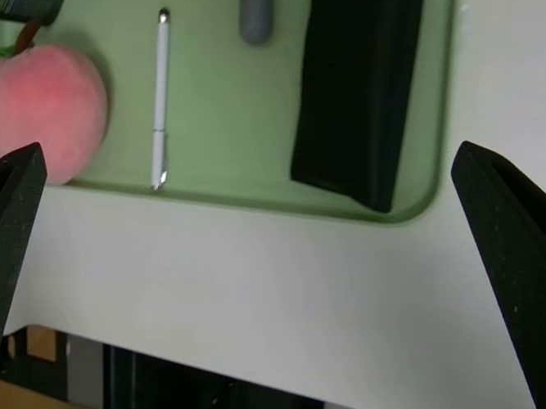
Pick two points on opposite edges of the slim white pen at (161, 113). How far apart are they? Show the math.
Physical size ≈ 14.1 cm
Opposite edges: (158, 190), (166, 8)
Size in the image = √((166 - 158)² + (190 - 8)²) = 182 px
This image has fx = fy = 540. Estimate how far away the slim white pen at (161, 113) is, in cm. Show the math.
Depth = focal length × physical size / size in the image = 540 × 14.1 / 182 = 41.8 cm
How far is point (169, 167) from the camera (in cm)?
42.5
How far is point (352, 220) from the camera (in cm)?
37.0
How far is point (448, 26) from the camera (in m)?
0.331
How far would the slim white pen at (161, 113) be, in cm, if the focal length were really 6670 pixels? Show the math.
Depth = focal length × physical size / size in the image = 6670 × 14.1 / 182 = 516.7 cm
